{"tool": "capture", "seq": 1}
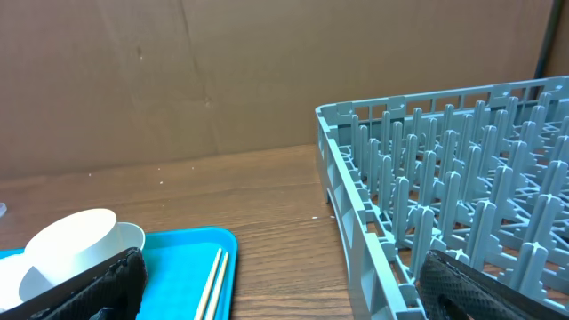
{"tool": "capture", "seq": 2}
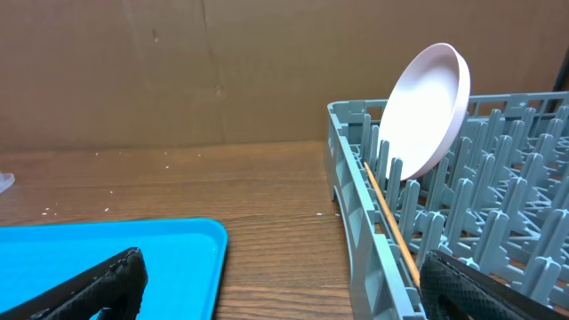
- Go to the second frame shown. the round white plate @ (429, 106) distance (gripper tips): 14.3 inches
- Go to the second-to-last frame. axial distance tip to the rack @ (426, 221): 4.7 inches
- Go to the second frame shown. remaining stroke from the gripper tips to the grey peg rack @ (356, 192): 6.7 inches
